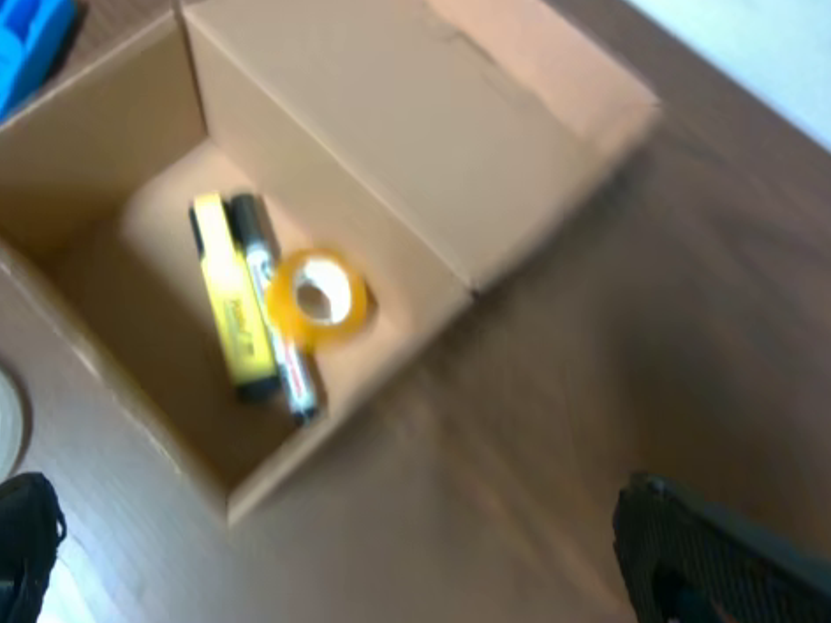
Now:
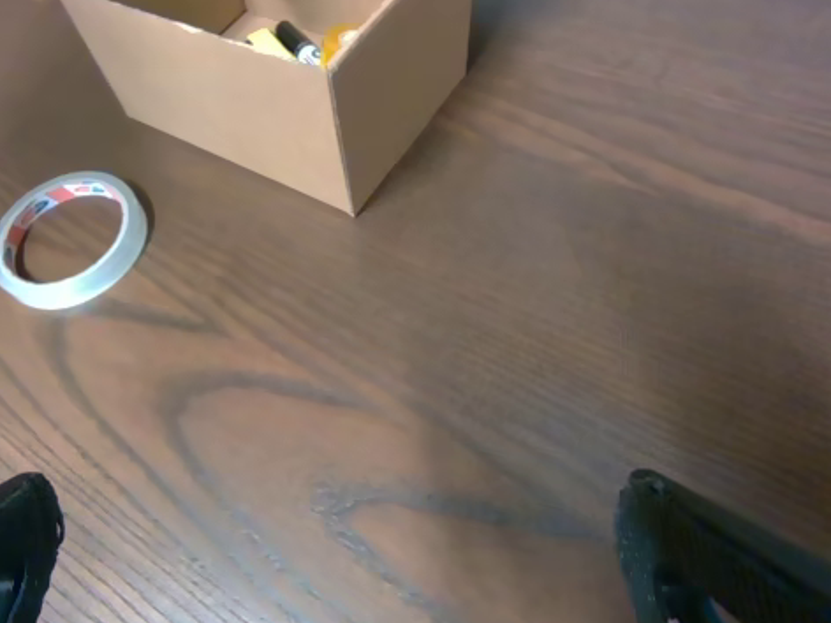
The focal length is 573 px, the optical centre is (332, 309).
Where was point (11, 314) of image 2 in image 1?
out of view
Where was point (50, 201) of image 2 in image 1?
out of view
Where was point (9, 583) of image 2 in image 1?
on the gripper
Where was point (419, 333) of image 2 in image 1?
out of view
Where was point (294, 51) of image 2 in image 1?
[242, 250]
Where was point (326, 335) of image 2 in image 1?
out of view
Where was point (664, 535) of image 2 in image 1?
on the gripper
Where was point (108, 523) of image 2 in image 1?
out of view
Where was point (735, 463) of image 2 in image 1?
out of view
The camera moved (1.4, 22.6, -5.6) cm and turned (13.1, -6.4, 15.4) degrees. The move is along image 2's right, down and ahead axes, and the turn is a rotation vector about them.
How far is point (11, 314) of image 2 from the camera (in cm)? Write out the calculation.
Same point in image 1: out of view, so can't triangulate
Depth: about 32.6 cm
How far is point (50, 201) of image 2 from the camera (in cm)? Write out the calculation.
Same point in image 1: out of view, so can't triangulate
Depth: about 36.2 cm
